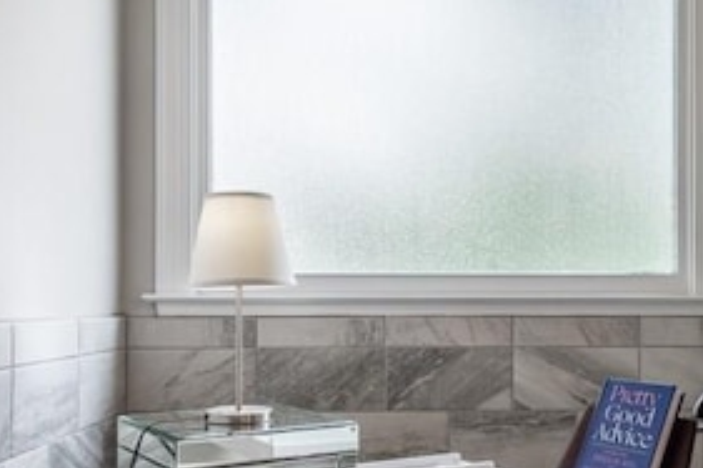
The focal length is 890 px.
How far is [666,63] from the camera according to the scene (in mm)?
2393

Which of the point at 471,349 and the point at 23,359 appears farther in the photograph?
the point at 471,349

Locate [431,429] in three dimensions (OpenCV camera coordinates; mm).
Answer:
(210, 510, 2262)

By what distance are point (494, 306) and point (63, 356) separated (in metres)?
1.05

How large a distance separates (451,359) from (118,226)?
926mm

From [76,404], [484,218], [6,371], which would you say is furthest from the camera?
[484,218]

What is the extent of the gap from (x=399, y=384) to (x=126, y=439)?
693mm

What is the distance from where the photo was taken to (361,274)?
2367mm

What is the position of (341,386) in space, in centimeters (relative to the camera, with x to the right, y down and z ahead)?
(-2, 40, 229)

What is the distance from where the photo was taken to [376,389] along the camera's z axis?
2283 millimetres

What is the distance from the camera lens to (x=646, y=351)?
225 centimetres

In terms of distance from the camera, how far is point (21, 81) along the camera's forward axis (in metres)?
1.85

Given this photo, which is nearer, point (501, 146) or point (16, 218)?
point (16, 218)

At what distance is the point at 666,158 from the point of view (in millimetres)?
2372

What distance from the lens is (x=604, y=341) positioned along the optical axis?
7.42 feet

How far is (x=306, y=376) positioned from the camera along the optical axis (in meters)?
2.30

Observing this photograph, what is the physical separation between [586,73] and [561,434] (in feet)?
3.19

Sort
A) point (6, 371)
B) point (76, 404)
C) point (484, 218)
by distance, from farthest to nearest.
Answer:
point (484, 218) → point (76, 404) → point (6, 371)

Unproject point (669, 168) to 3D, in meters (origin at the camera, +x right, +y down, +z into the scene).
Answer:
(0.87, -0.18, 2.37)

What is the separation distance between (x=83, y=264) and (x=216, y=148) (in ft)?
1.68

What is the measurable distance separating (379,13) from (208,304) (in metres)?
0.90

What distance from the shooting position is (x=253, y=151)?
2456 millimetres

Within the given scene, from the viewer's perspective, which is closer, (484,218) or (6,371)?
(6,371)
